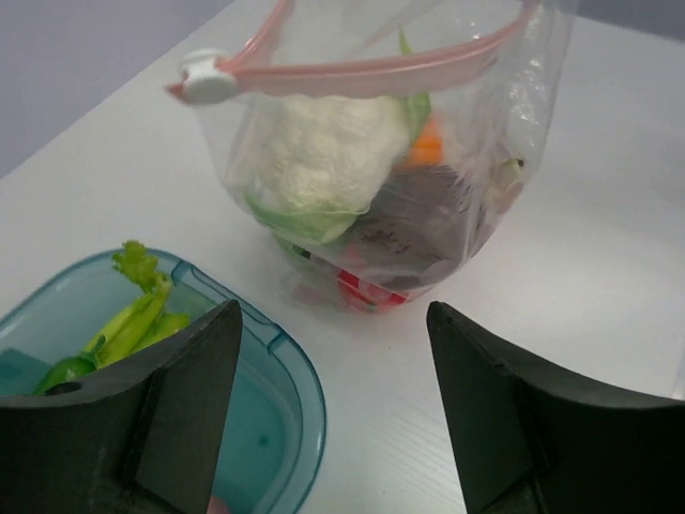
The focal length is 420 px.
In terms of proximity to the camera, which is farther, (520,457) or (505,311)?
(505,311)

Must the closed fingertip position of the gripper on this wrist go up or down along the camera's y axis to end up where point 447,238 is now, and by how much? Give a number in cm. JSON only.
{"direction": "up", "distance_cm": 3.3}

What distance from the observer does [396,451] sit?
31.9 cm

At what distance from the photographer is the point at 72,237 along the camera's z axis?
17.31 inches

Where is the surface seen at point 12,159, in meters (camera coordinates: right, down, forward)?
(-0.390, -0.120, 0.485)

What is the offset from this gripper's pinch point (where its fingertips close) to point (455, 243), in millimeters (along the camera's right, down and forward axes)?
(69, -30, 102)

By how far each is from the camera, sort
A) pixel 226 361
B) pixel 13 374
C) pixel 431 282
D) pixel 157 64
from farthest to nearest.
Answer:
1. pixel 157 64
2. pixel 13 374
3. pixel 431 282
4. pixel 226 361

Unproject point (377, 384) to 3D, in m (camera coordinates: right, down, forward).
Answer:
(0.027, 0.103, 0.346)

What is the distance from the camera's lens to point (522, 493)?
0.256 ft

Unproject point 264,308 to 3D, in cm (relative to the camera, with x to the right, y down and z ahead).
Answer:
(-7.3, 4.5, 38.7)

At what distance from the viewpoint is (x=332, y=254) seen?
10.34 inches

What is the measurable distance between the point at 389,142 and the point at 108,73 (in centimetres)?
48.3

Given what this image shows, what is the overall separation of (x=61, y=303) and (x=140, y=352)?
273mm

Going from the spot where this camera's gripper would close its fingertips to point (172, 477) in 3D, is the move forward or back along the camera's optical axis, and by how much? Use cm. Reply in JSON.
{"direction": "back", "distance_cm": 6.0}

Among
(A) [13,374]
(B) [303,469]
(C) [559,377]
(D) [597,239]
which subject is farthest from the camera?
(D) [597,239]

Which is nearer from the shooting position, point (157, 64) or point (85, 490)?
point (85, 490)

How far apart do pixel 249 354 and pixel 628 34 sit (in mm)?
653

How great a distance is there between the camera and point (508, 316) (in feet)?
1.217

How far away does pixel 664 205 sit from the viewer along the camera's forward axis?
424 mm

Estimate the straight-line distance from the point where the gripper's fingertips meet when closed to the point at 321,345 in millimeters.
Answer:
224

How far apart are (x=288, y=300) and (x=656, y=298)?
1.100 feet

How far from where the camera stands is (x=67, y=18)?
18.47 inches

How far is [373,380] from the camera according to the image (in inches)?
13.70

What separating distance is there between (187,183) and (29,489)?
45.3cm

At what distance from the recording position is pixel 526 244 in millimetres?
407

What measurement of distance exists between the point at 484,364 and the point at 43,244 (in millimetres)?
490

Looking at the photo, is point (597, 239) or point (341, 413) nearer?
point (341, 413)
